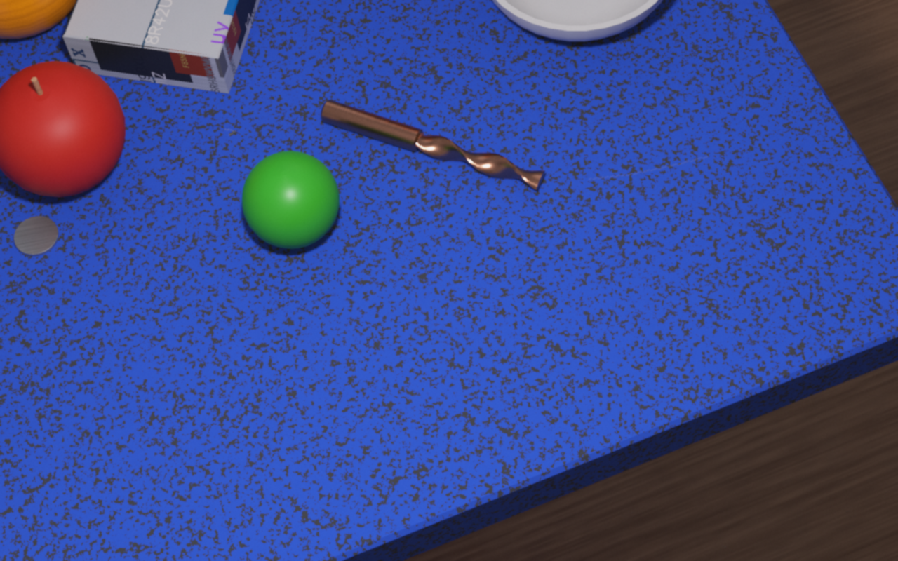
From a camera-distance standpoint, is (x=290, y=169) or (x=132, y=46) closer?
(x=290, y=169)

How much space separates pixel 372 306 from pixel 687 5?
21.5 cm

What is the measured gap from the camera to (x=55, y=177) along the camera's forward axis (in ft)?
2.570

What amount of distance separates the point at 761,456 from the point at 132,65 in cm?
74.9

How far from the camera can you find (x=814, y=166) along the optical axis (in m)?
0.801

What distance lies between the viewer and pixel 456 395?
75.7cm

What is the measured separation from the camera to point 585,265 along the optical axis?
2.571 ft

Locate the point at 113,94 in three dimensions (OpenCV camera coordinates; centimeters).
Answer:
(-15.0, -8.3, 80.0)

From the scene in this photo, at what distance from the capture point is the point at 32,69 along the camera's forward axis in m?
0.790

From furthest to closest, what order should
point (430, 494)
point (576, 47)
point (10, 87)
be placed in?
point (576, 47)
point (10, 87)
point (430, 494)

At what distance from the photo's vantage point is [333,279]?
0.788m

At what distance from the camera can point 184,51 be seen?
818 millimetres

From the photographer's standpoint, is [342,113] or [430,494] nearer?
[430,494]

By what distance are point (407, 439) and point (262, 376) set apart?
0.070 m

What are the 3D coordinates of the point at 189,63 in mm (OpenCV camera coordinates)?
(-120, -100, 825)

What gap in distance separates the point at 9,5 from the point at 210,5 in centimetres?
9.1

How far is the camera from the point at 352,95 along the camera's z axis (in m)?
0.836
